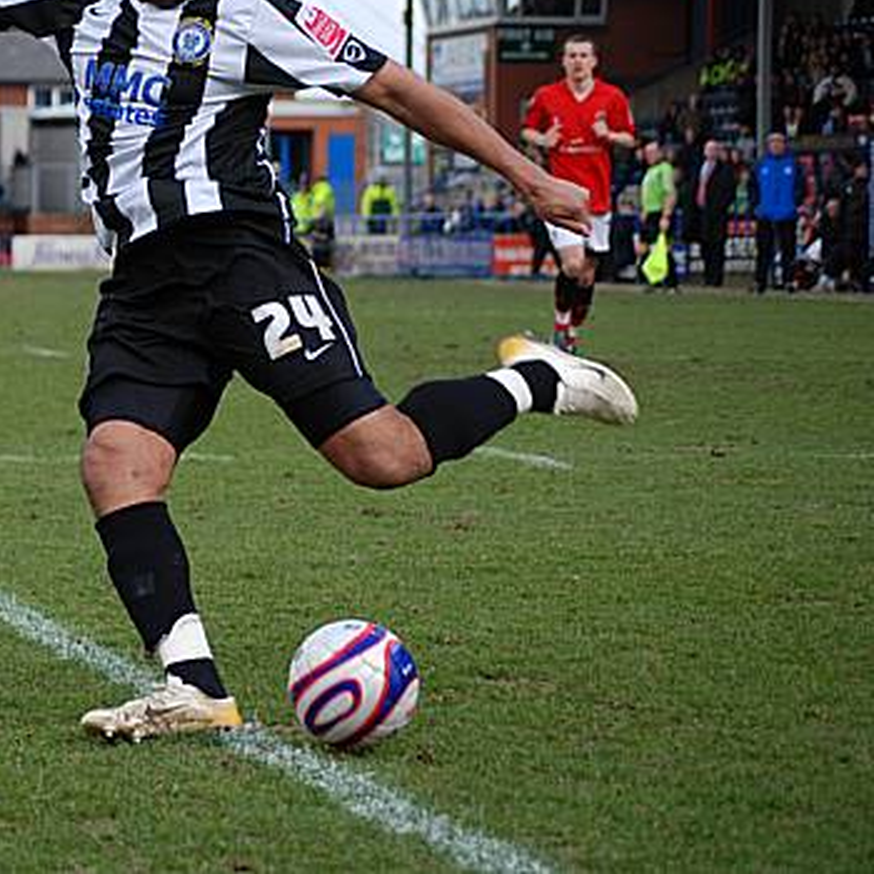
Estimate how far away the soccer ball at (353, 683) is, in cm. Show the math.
Edge pixels: (286, 683), (421, 683)
Actual size ~ 28.0 cm
Size in pixels = 421 - 286 = 135 px
Focal length ~ 4660 px
Distance = focal length * actual size / size in pixels = 4660 * 28.0 / 135 = 966.5 cm
